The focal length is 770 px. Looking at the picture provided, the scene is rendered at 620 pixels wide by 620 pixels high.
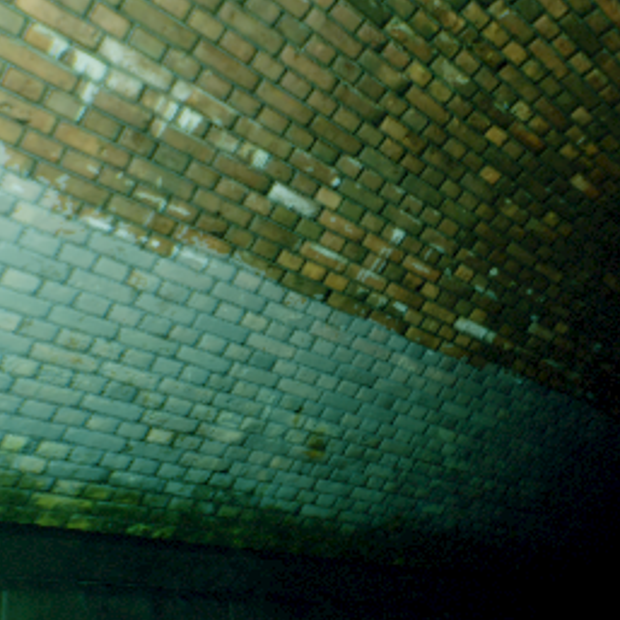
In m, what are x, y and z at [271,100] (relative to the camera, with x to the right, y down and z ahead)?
(-0.14, -0.93, 3.55)

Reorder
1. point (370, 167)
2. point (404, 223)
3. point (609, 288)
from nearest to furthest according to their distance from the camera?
1. point (370, 167)
2. point (404, 223)
3. point (609, 288)

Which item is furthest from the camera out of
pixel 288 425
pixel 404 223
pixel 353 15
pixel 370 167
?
pixel 288 425

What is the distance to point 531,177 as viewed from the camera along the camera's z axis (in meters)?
4.30

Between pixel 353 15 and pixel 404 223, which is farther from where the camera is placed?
pixel 404 223

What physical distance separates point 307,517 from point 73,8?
311cm

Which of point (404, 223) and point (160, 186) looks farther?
point (404, 223)

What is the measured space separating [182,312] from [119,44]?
124cm

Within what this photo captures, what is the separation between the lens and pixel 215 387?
4134 millimetres

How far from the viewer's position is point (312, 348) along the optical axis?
4309 millimetres

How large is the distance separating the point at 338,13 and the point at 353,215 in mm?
1019

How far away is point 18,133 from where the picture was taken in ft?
10.6

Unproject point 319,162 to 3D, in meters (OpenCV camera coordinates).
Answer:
(0.07, -0.70, 3.80)

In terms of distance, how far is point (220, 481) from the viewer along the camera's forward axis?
4407 mm

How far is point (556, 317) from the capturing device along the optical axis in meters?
5.11

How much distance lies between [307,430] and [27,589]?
5.26 ft

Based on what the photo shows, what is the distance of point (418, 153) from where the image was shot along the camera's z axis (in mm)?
3972

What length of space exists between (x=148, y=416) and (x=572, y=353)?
3.04 m

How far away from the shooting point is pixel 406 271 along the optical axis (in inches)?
172

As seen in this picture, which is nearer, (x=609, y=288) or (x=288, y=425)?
(x=288, y=425)

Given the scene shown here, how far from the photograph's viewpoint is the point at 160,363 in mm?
3929

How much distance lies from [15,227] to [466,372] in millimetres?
2821

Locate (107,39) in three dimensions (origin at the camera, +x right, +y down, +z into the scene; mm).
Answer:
(-743, -1029, 3180)
